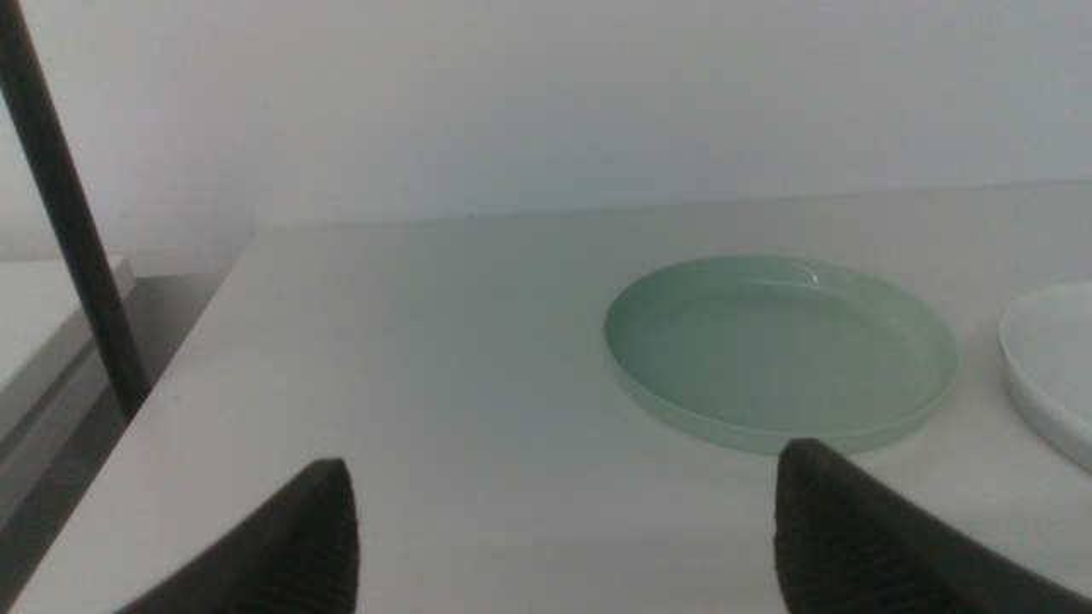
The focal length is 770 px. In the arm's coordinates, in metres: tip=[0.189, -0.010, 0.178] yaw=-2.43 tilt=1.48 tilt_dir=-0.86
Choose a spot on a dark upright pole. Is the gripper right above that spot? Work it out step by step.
Dark upright pole: at (70, 222)
Going straight down, the gripper lands: below the picture
Error right in the picture: about -0.233 m
Error up in the picture: about 0.261 m
Picture right, in the arm's axes = (cos(yaw), sin(yaw)) = (cos(-2.43), sin(-2.43)) = (-0.757, -0.653)
Picture up, in the arm's axes = (-sin(yaw), cos(yaw)) = (0.653, -0.757)
Move = error right * picture right + error up * picture up = -0.233 * (-0.757, -0.653) + 0.261 * (0.653, -0.757) = (0.347, -0.045) m
Goal = tip + move = (0.189, -0.010) + (0.347, -0.045) = (0.536, -0.055) m
Length of the move = sqrt(0.347^2 + (-0.045)^2) = 0.350 m
Lined up (within 0.02 m)? 0.350 >= 0.02, so no
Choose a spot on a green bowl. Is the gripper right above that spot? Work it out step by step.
Green bowl: at (780, 348)
Going straight down, the gripper lands: below the picture
Error right in the picture: about 0.126 m
Error up in the picture: about 0.284 m
Picture right, in the arm's axes = (cos(yaw), sin(yaw)) = (cos(-2.43), sin(-2.43)) = (-0.757, -0.653)
Picture up, in the arm's axes = (-sin(yaw), cos(yaw)) = (0.653, -0.757)
Move = error right * picture right + error up * picture up = 0.126 * (-0.757, -0.653) + 0.284 * (0.653, -0.757) = (0.090, -0.297) m
Goal = tip + move = (0.189, -0.010) + (0.090, -0.297) = (0.279, -0.307) m
Length of the move = sqrt(0.090^2 + (-0.297)^2) = 0.310 m
Lined up (within 0.02 m)? 0.310 >= 0.02, so no
